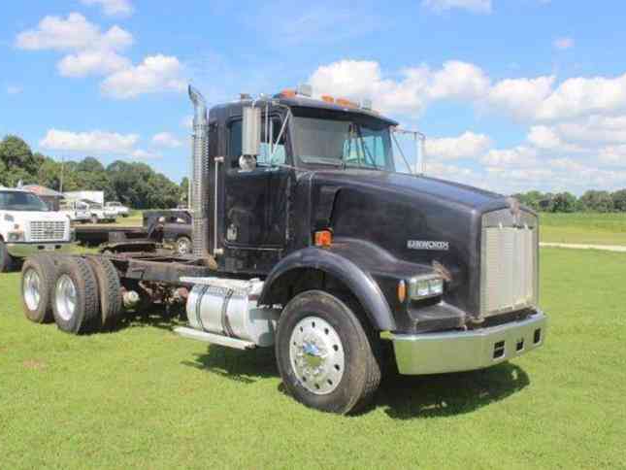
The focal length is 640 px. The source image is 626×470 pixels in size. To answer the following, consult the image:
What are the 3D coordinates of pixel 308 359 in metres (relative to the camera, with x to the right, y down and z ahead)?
(-0.04, 1.03, 5.31)

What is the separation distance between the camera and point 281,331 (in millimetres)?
5555

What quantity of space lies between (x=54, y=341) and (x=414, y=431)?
4.78 m

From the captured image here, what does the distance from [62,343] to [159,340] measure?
44.1 inches

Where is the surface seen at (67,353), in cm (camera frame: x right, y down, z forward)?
(-273, 132, 715)

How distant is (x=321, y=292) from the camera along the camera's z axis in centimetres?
530

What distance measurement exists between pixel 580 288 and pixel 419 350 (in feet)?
33.3

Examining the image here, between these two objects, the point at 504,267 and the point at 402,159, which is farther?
the point at 402,159

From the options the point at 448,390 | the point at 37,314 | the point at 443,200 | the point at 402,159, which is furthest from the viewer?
the point at 37,314

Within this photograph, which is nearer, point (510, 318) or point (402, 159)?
point (510, 318)

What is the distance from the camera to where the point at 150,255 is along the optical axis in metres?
8.81

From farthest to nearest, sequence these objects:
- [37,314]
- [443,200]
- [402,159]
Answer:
[37,314] > [402,159] > [443,200]

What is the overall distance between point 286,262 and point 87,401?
2.06m

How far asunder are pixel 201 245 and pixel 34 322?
3.43 metres

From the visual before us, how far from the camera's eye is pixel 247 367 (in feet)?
22.3

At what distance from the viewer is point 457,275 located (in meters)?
5.00

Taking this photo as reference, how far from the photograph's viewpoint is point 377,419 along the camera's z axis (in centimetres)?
513

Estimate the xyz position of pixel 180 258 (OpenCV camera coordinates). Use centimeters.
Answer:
(-175, 31, 847)

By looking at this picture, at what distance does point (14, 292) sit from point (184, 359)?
6631 mm

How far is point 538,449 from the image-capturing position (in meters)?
4.55

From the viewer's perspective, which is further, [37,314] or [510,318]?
[37,314]

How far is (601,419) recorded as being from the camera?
5237mm

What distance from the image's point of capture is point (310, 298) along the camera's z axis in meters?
5.35
